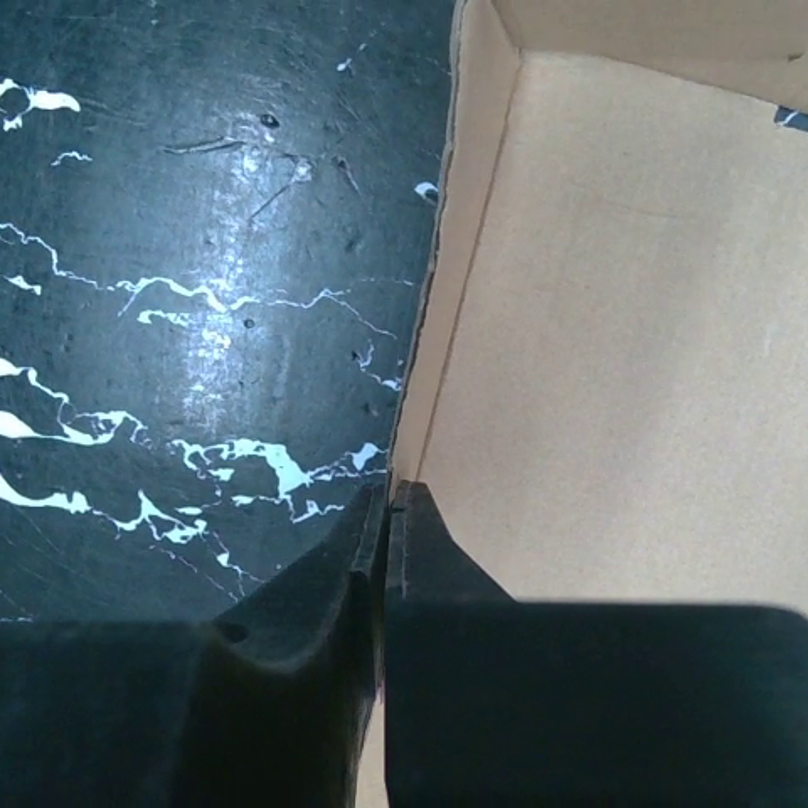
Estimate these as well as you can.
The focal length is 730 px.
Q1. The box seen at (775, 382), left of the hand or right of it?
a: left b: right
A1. b

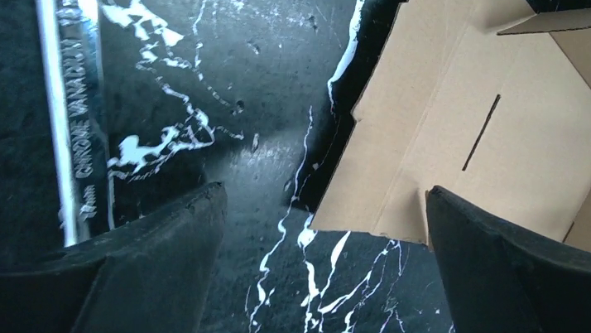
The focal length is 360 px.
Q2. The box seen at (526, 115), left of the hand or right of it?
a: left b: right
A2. b

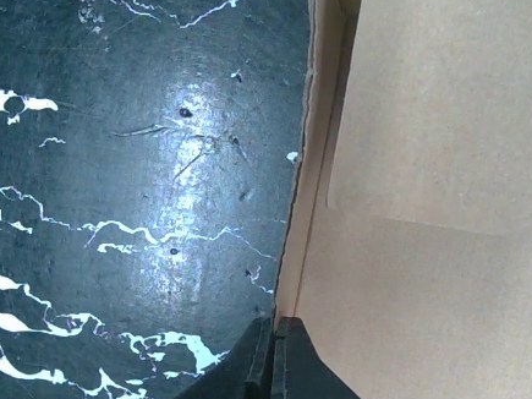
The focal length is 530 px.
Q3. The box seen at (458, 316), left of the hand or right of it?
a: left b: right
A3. b

